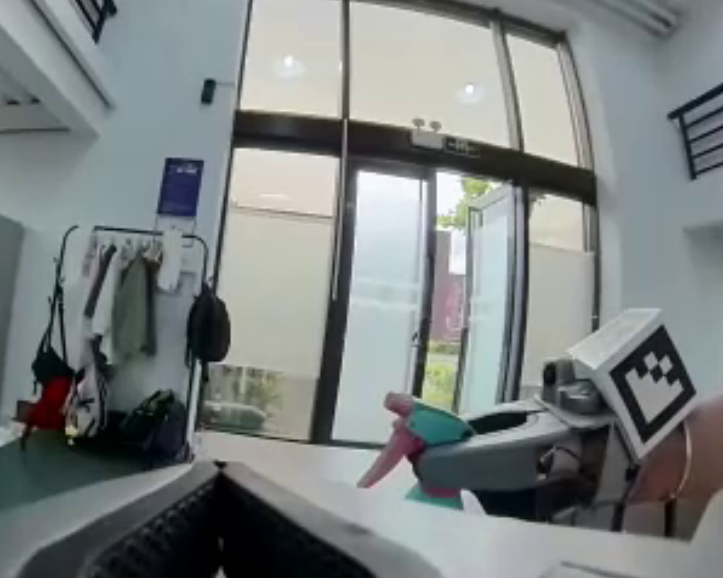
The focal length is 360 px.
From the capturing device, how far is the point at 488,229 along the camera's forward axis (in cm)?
363.1

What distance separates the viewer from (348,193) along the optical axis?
2939 millimetres

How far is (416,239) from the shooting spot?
3.11 m

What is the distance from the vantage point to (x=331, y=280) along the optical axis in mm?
2857

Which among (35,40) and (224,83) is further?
(224,83)

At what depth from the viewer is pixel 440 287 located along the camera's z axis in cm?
346.2

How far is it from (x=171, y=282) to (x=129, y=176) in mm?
953

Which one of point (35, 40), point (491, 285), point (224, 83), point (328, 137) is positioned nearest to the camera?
point (35, 40)

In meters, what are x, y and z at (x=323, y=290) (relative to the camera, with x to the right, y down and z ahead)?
(-0.284, 0.009, 2.877)

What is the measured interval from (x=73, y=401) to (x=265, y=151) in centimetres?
236.2

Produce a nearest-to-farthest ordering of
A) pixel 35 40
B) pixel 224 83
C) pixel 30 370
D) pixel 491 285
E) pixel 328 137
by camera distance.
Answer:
pixel 35 40 < pixel 30 370 < pixel 224 83 < pixel 328 137 < pixel 491 285

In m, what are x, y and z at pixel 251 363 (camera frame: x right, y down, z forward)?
(-0.814, 0.575, 2.687)

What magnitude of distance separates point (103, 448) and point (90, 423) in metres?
0.18

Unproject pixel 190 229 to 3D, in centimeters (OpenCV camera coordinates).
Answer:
(-114.9, -42.2, 230.8)

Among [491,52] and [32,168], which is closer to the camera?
[32,168]

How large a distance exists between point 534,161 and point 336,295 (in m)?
2.24

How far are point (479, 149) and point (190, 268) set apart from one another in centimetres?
261.6

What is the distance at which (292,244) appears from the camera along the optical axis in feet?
9.30

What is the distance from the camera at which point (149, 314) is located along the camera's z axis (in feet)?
6.70

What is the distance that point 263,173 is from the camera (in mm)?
2809

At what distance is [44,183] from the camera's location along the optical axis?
2.01 metres

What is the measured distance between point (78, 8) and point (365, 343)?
3.44 meters

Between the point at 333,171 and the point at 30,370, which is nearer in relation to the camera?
the point at 30,370
